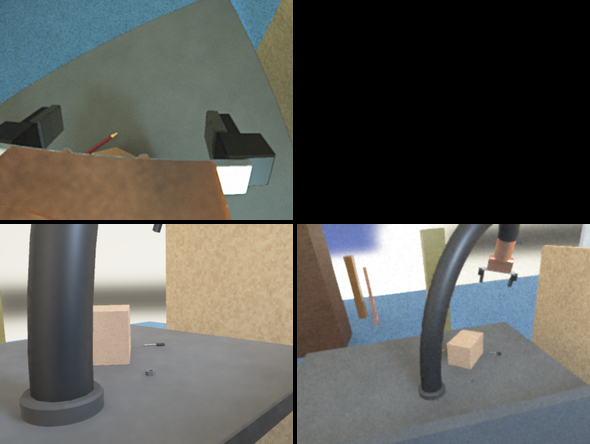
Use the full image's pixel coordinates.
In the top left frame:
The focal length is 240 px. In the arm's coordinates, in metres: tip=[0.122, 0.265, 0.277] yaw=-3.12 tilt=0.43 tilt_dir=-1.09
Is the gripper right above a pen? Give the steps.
Pen: at (101, 144)
Where the gripper would land: (186, 120)
Error right in the picture ≈ -0.166 m
Error up in the picture ≈ -0.053 m
Picture right, in the arm's axes = (cos(yaw), sin(yaw)) = (cos(-3.12), sin(-3.12)) = (-1.000, -0.022)
Picture up, in the arm's axes = (-sin(yaw), cos(yaw)) = (0.022, -1.000)
Move = error right × picture right + error up × picture up = -0.166 × (-1.000, -0.022) + (-0.053) × (0.022, -1.000) = (0.165, 0.057) m
New position = tip + move = (0.122, 0.265) + (0.165, 0.057) = (0.287, 0.322) m
Length of the move = √(0.165² + 0.057²) = 0.175 m
Lined up (within 0.02 m)? 0.175 ≥ 0.02, so no
